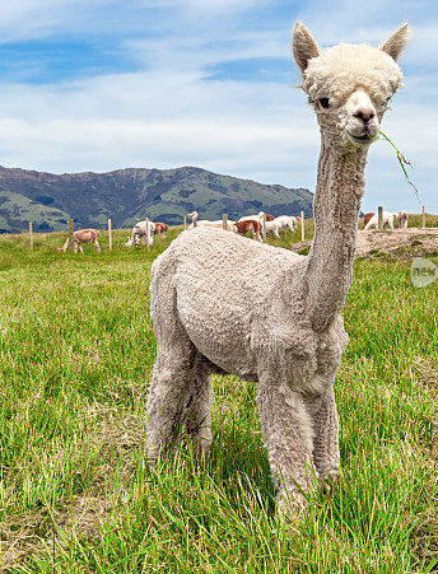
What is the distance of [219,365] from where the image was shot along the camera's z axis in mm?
3639

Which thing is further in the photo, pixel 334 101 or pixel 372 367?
pixel 372 367

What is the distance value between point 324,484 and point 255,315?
36.3 inches

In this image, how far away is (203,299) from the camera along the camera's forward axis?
3.47 metres

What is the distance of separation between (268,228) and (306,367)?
1136 inches

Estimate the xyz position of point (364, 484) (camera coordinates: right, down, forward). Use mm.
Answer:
(708, 955, 2973)

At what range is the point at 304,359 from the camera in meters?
2.93

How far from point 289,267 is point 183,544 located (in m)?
1.42

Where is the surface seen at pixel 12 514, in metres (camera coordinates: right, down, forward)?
(-1.19, 1.31, 3.64)

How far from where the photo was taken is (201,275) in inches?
142

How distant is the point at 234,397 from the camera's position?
214 inches

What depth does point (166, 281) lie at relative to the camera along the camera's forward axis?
389cm

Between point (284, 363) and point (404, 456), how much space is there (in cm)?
108

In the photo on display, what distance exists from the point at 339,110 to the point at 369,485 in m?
1.78

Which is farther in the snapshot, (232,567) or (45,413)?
(45,413)

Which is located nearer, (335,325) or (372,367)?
(335,325)

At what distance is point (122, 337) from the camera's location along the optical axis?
22.9 ft

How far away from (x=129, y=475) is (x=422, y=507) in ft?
6.01

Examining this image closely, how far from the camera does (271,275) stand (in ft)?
10.7

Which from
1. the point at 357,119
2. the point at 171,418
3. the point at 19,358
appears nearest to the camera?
the point at 357,119

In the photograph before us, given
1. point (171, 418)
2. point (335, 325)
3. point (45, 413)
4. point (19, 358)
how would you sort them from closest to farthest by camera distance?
point (335, 325), point (171, 418), point (45, 413), point (19, 358)

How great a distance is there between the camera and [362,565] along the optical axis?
7.82 feet

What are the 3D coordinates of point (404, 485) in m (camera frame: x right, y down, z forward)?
(0.93, 1.00, 3.08)
